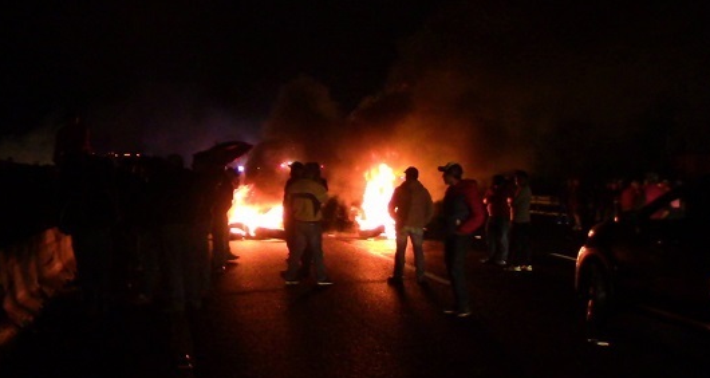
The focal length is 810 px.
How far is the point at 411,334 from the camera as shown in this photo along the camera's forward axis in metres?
7.94

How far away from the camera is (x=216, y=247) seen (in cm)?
1297

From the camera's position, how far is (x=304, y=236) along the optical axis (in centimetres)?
1133

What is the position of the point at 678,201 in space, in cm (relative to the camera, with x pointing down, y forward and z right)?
(13, 840, 334)

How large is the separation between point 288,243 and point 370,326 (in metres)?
3.44

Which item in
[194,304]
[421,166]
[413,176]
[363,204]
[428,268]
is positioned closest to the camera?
[194,304]

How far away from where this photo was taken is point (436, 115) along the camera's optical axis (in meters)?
28.4

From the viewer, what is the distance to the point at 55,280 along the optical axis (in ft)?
36.7

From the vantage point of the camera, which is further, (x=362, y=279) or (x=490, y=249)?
(x=490, y=249)

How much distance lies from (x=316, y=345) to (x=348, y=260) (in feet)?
23.6

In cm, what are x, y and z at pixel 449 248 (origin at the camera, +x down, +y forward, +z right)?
(66, 903, 105)

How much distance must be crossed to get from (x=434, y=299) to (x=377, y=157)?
18154 millimetres

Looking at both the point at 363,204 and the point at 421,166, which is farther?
the point at 421,166

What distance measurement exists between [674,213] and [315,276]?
5.36 meters

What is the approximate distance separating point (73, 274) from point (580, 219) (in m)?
15.6

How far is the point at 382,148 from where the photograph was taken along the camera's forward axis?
28574 millimetres

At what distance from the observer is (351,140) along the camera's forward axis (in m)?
31.1

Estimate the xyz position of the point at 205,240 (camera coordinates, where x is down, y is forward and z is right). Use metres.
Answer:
(0.54, 8.48, -1.57)

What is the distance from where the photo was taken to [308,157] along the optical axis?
36419 mm

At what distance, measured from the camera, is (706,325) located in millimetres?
6536

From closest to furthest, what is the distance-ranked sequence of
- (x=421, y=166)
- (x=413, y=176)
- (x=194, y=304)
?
(x=194, y=304) < (x=413, y=176) < (x=421, y=166)

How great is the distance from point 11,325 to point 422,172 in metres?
21.0

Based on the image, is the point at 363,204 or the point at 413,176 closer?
the point at 413,176
